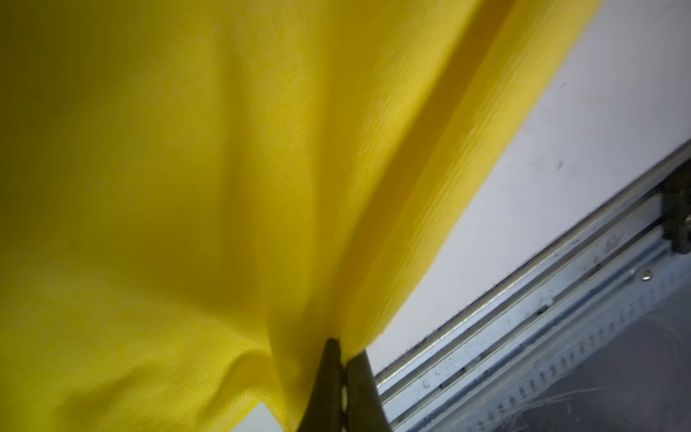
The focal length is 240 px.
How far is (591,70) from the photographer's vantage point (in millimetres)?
133

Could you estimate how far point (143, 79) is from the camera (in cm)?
8.3

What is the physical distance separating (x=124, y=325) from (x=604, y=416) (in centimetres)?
42.8

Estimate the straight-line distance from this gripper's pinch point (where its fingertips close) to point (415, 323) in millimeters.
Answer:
85

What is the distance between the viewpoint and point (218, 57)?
0.271 feet

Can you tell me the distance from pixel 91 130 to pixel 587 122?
0.243 meters

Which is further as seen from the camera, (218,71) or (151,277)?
(151,277)

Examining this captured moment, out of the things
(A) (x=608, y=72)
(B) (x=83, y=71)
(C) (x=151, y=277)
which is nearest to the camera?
(B) (x=83, y=71)

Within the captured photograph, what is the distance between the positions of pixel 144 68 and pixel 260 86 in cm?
3.8

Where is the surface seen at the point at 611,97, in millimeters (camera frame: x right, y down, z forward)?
(158, -65, 142)

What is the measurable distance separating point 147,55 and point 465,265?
18.2cm

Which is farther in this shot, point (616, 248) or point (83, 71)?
point (616, 248)

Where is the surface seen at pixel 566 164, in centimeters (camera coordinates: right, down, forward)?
(13.8, -3.0, 15.0)

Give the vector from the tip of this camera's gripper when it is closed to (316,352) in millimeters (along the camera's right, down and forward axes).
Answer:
(-11, 2, 5)

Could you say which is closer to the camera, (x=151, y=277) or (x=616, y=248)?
(x=151, y=277)

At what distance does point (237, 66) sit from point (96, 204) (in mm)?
74

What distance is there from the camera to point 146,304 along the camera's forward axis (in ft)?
0.359

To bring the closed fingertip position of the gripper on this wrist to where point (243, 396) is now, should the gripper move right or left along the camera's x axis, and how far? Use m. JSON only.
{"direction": "left", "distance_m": 0.054}

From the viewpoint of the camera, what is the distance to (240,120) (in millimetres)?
89

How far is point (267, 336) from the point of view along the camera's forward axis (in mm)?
126

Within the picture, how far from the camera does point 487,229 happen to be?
0.496 ft

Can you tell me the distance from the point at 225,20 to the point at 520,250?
19.8cm

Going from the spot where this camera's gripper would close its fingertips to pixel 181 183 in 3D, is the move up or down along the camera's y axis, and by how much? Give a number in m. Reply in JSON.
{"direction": "up", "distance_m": 0.063}

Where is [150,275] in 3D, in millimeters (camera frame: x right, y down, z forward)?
(-86, 25, 107)

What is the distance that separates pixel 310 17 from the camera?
8.2cm

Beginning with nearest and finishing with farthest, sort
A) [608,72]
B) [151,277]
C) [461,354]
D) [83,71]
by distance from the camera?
[83,71], [151,277], [608,72], [461,354]

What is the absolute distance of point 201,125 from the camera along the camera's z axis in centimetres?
8.9
